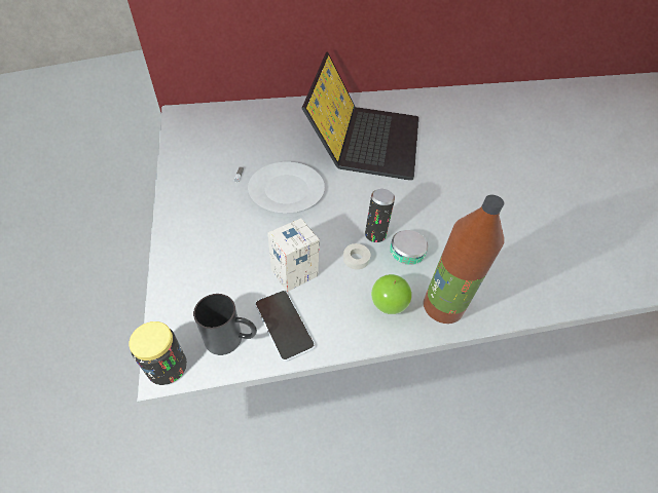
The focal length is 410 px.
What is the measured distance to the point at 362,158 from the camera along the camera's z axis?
1183 mm

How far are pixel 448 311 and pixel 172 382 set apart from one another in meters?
0.544

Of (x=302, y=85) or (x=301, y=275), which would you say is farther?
(x=302, y=85)

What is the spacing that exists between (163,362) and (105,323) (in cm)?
109.9

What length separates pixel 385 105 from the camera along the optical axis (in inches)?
55.15

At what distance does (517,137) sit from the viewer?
4.313 ft

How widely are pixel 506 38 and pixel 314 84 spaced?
0.768m

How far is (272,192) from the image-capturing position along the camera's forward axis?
1.086m

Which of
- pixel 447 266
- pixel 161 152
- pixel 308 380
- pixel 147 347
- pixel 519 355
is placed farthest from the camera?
pixel 519 355

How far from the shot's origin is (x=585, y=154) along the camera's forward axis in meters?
1.271

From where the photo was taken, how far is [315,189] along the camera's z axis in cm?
109.1

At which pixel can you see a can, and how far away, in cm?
(408, 247), 94.3 cm

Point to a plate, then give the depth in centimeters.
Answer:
[286, 187], 110.1 centimeters

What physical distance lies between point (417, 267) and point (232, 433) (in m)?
0.880

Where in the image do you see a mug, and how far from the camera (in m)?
(217,315), 0.808 m

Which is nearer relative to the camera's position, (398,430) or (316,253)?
(316,253)

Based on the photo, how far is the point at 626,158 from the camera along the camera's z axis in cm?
126.7

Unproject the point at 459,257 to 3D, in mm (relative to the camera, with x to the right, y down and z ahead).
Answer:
(225, 19, 709)

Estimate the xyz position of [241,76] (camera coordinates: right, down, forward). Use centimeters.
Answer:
(-28.3, -54.8, 131.6)

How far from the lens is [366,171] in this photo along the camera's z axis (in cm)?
115.2
